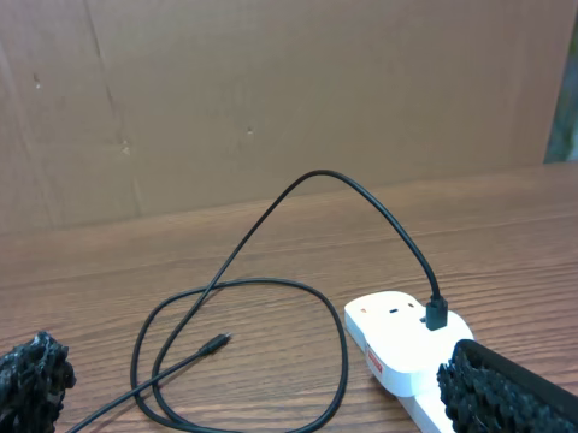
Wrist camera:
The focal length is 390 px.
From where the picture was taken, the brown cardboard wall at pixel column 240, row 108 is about 57.3 cm away.
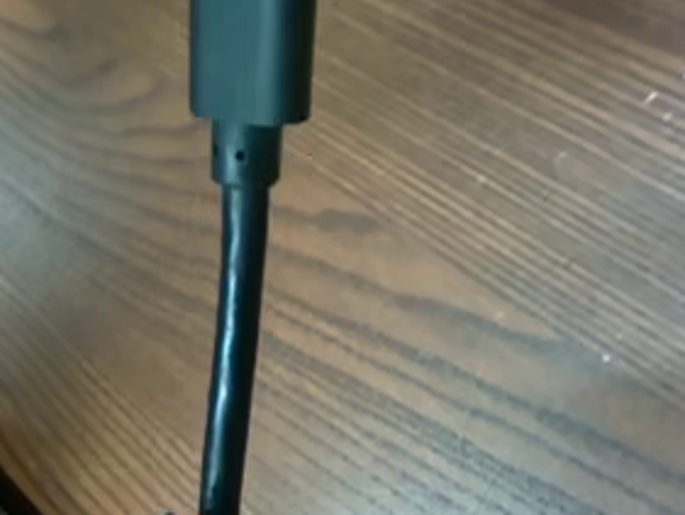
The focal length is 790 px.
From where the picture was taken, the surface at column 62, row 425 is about 34.9 cm away.
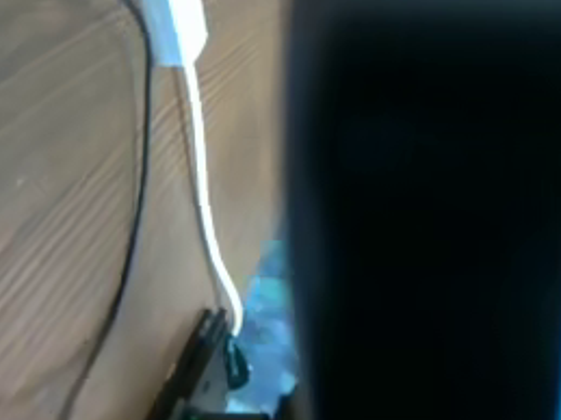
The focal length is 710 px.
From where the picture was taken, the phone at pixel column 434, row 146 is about 4.4 cm away.
